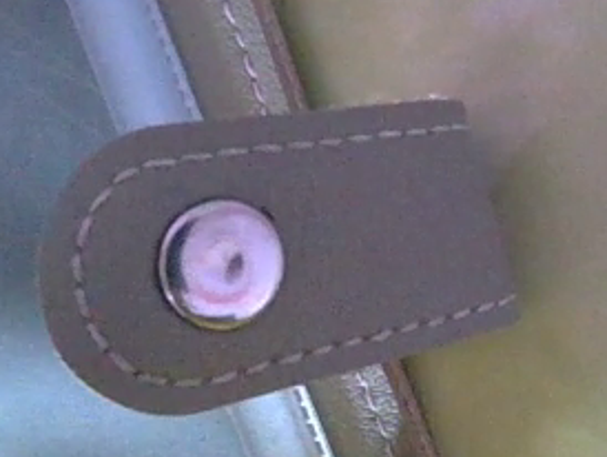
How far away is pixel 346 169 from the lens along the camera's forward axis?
7.1 centimetres

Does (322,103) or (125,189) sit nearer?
(125,189)

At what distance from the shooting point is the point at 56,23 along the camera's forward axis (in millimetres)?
100

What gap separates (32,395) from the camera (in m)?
0.113

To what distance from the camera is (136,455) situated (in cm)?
10.6

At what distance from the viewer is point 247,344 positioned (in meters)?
0.066

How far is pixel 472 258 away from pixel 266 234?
0.070 feet

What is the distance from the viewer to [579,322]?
8.4 cm

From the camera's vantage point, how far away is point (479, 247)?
0.255ft

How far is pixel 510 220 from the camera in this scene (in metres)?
0.085

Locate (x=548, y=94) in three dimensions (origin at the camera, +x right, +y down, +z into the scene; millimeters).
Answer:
(24, -13, 82)

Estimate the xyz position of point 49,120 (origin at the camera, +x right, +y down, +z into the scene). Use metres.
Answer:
(-0.030, -0.013, 0.103)

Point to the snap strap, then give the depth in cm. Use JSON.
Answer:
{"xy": [300, 240], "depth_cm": 6.8}

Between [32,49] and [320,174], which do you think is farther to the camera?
[32,49]

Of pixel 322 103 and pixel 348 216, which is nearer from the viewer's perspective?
pixel 348 216

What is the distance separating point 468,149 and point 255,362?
2.8 cm

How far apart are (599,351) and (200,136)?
1.79 inches

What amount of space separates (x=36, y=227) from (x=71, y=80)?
1.9cm
